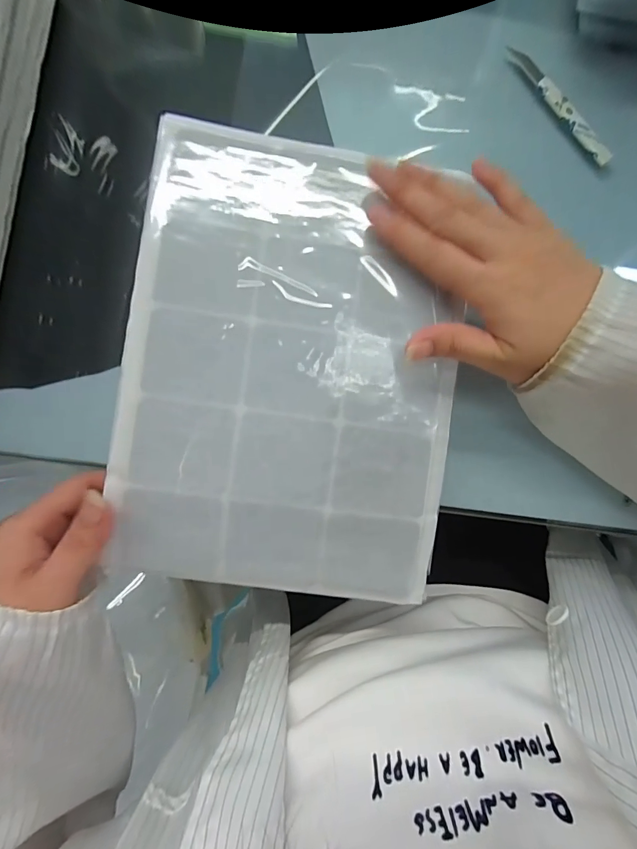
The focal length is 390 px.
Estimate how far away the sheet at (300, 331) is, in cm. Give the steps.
Edges: (321, 145), (257, 587)
True size across the view ≈ 26.8 cm
Size in the image = sqrt((321 - 257)^2 + (587 - 145)^2) = 447 px
Distance = focal length * true size / size in the image = 390 * 26.8 / 447 = 23.4 cm
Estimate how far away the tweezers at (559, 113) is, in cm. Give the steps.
Edges: (509, 46), (607, 165)
True size across the view ≈ 11.3 cm
Size in the image = sqrt((607 - 509)^2 + (165 - 46)^2) = 154 px
Distance = focal length * true size / size in the image = 390 * 11.3 / 154 = 28.6 cm
